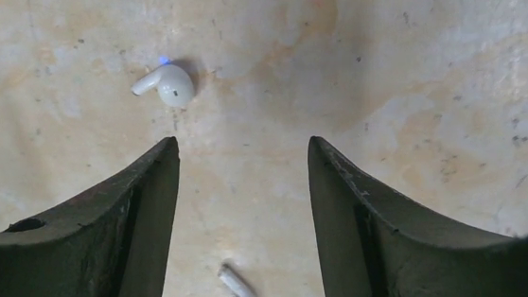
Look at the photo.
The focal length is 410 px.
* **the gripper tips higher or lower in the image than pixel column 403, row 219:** higher
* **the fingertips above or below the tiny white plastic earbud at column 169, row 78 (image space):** below
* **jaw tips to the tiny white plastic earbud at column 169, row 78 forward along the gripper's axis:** 4.0 cm
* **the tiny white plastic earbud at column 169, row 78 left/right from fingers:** left by 3.3 cm
